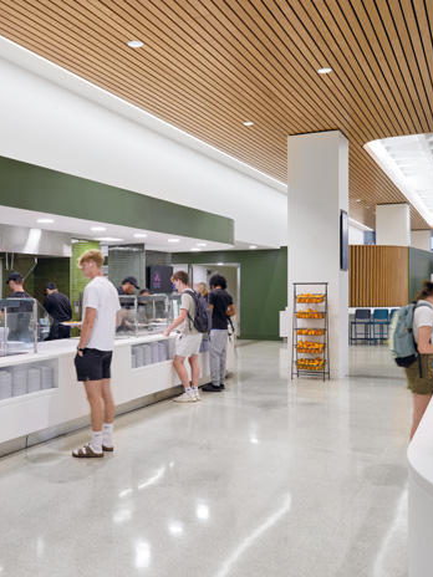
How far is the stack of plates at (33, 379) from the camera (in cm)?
498.0
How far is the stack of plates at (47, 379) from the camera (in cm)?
515.2
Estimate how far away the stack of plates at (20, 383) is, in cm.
482.0
